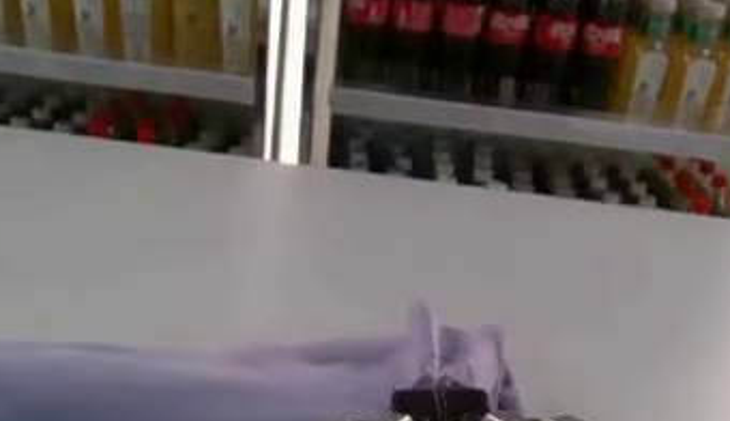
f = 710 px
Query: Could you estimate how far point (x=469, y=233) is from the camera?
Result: Its depth is about 0.493 m.
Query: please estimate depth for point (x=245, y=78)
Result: Point (x=245, y=78) sits about 1.077 m away.
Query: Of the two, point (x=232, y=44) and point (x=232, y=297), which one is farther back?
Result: Point (x=232, y=44) is further away.
